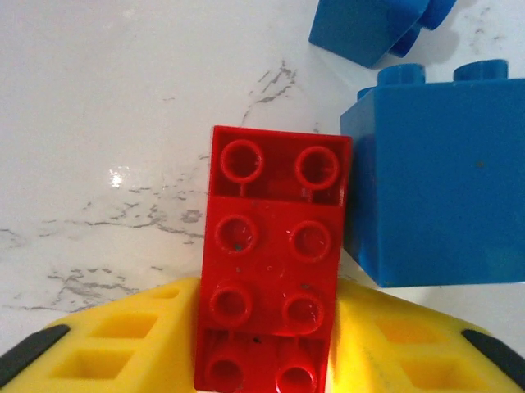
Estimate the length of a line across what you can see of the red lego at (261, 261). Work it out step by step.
True size ≈ 3.0 cm
Endpoints: (204, 257), (336, 268)
Size in the image = √((336 - 204)² + (268 - 257)²) = 132 px
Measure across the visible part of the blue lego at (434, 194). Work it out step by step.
True size ≈ 3.7 cm
Endpoints: (432, 83), (437, 284)
Size in the image = √((437 - 432)² + (284 - 83)²) = 201 px
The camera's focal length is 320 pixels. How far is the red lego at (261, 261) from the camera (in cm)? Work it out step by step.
Depth = focal length · true size / size in the image = 320 · 3.0 / 132 = 7.3 cm
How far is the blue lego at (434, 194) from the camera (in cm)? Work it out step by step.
Depth = focal length · true size / size in the image = 320 · 3.7 / 201 = 5.9 cm
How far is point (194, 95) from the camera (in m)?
0.091
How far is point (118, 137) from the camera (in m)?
0.092
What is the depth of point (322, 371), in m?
0.076
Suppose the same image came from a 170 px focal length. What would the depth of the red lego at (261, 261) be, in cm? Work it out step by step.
Depth = focal length · true size / size in the image = 170 · 3.0 / 132 = 3.9 cm
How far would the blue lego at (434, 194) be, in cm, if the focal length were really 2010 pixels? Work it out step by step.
Depth = focal length · true size / size in the image = 2010 · 3.7 / 201 = 37.0 cm
